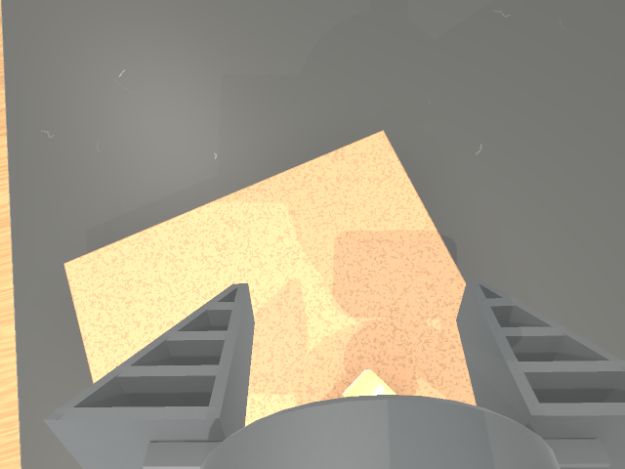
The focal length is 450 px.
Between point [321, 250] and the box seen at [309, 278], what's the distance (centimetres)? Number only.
1.5
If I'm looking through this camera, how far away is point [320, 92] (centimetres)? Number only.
27.5
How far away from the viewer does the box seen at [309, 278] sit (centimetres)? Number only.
21.7
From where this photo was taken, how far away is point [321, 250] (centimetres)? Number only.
22.1
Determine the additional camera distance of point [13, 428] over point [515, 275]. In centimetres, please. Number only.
77.5
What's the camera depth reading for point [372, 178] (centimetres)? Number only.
23.0
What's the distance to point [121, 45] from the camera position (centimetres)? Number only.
29.7
